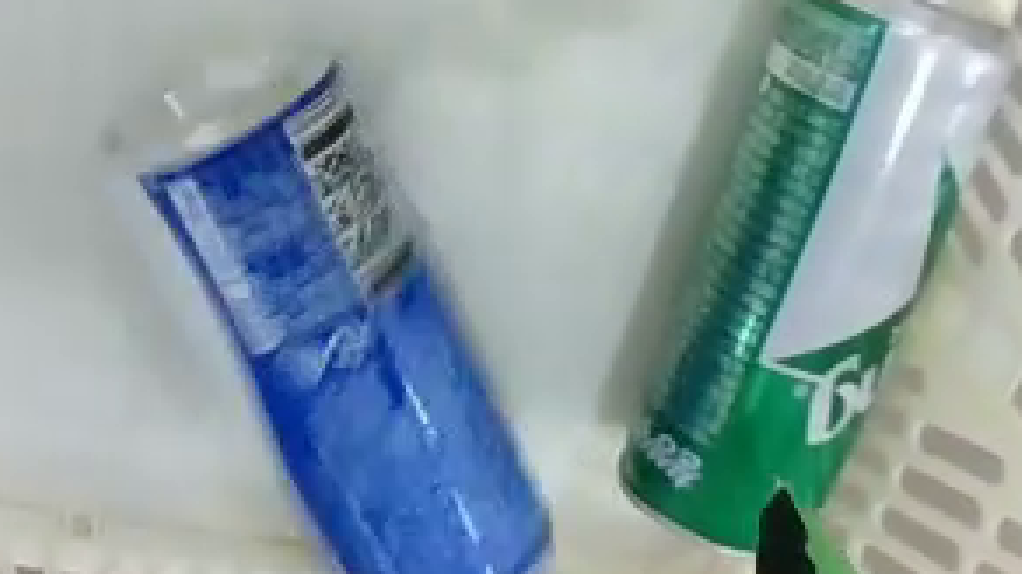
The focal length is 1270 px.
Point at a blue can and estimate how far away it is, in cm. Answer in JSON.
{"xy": [337, 334], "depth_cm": 25.3}
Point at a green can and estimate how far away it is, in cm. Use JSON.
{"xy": [817, 267], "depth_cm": 25.6}
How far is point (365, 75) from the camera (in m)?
0.274
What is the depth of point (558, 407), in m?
0.316
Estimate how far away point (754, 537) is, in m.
0.284
